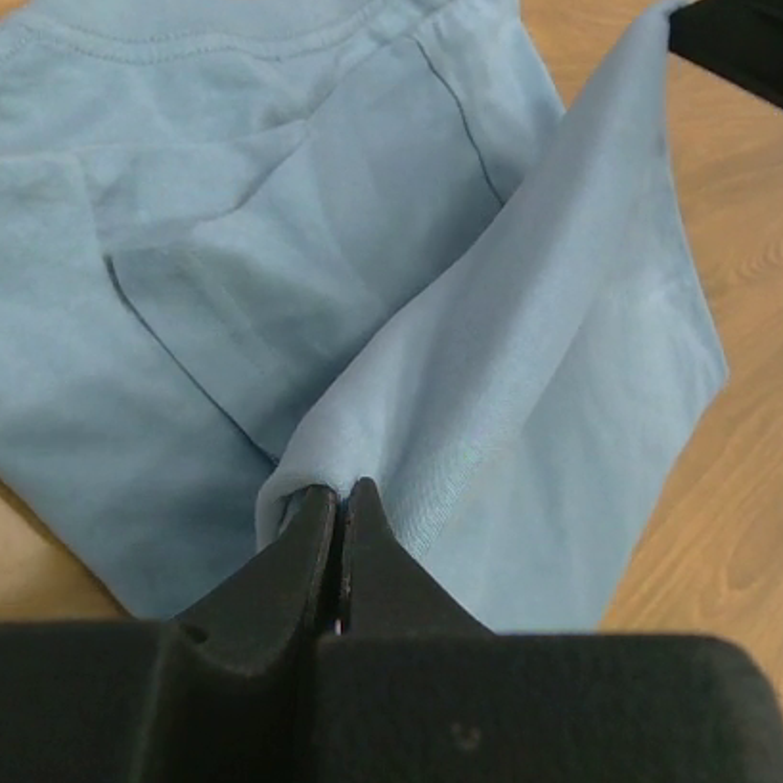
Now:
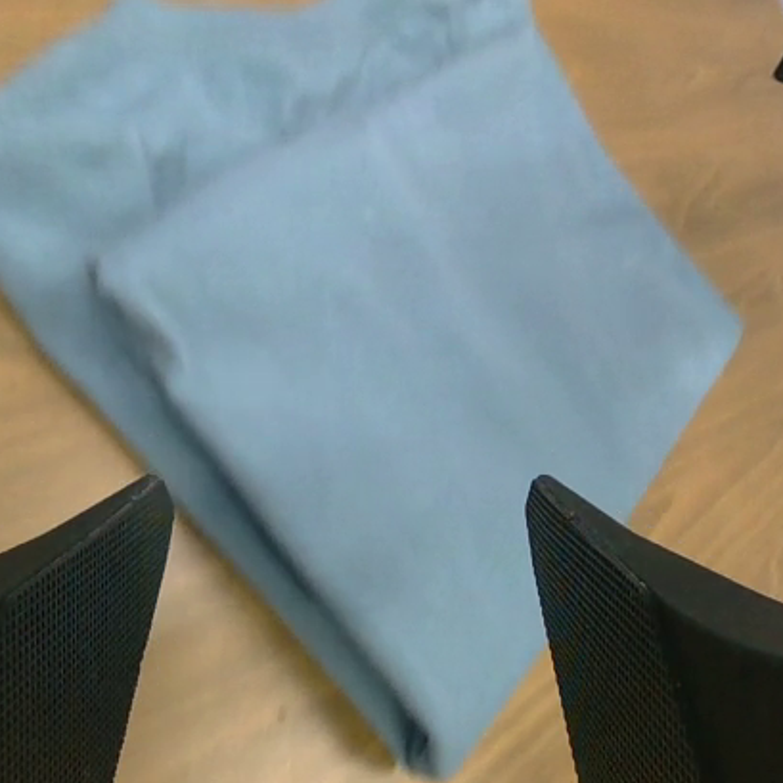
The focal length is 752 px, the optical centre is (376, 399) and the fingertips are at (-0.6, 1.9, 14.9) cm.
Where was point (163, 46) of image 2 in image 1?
[107, 44]
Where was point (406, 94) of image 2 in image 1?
[392, 100]
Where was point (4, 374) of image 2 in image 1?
out of view
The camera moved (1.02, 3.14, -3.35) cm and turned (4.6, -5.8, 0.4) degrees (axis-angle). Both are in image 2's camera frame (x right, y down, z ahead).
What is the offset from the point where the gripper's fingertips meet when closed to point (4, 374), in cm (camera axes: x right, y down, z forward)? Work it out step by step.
Same point in image 1: out of view, so can't triangulate
Depth ≈ 21.6 cm
Right of the camera = (x - centre x) * depth / focal length = (4 - 376) * 21.6 / 752 = -10.7 cm
Down from the camera = (y - centre y) * depth / focal length = (374 - 399) * 21.6 / 752 = -0.7 cm
Offset = (right, down, depth) - fingertips = (-10.7, -0.7, 21.6) - (-0.6, 1.9, 14.9) = (-10.1, -2.6, 6.7) cm
Between the fingers? no
